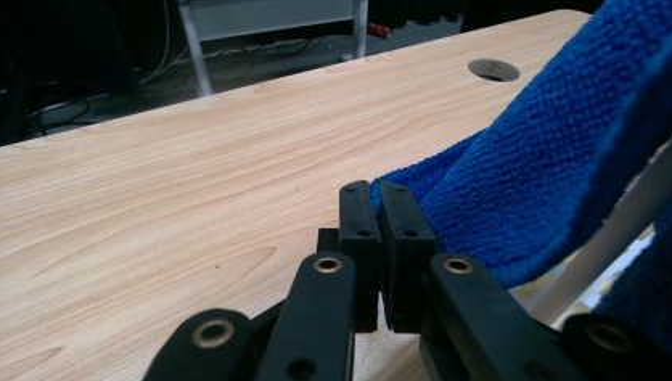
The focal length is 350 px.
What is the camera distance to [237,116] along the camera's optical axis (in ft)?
0.910

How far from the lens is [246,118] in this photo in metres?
0.276

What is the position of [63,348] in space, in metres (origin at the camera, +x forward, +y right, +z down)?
(0.149, -0.117, 0.067)

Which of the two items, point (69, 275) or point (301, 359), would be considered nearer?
point (301, 359)

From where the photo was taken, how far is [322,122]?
0.897ft

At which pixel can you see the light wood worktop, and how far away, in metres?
(172, 192), 0.216 metres

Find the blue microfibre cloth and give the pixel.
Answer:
[552,167]

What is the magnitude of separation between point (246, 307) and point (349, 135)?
0.481 feet

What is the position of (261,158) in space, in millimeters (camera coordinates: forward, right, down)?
(241, -52, -22)

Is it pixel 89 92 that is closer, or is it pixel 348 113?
pixel 348 113

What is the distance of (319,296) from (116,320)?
0.141m

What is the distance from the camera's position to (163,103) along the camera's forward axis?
58.20 inches

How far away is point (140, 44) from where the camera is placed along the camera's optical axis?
1.571 m

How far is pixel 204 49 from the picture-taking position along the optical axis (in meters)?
1.767

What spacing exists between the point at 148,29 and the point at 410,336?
1.816 metres

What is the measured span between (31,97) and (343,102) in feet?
5.352

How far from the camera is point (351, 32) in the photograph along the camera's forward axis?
2.039 metres

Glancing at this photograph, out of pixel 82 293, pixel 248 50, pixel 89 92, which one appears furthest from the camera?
pixel 248 50

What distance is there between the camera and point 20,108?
49.51 inches
